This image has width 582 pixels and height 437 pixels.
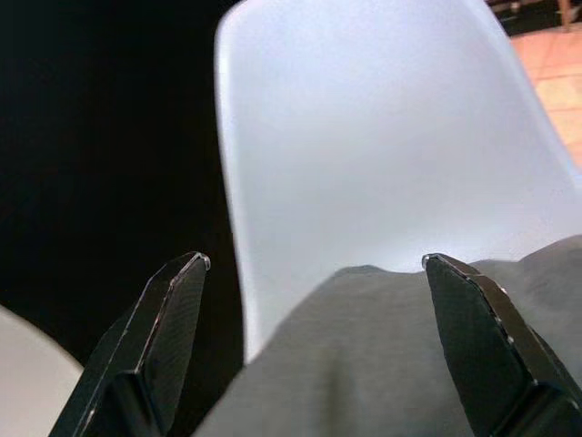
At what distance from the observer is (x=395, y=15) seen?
359 mm

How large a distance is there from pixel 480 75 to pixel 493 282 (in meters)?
0.352

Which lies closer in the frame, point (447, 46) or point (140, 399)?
point (140, 399)

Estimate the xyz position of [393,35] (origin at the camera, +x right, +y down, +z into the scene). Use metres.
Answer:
(0.100, -0.182, 0.362)

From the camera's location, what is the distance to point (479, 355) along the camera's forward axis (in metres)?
0.082

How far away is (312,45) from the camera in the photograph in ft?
1.203

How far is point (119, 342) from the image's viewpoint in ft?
0.233

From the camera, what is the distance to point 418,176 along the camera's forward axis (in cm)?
38.6

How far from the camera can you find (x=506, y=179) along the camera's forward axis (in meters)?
0.387

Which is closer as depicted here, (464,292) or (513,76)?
(464,292)

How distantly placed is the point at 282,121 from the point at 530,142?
26.1 cm

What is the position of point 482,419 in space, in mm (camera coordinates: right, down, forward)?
(42, 45, 81)

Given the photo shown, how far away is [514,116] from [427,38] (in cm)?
12.0

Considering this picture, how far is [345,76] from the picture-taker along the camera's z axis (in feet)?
1.216

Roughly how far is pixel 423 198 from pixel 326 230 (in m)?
0.108

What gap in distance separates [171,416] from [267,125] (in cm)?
33.4

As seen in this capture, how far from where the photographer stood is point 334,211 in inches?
15.53

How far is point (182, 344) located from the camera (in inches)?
3.49

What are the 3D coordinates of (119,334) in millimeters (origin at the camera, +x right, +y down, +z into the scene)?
(-34, 23, 73)
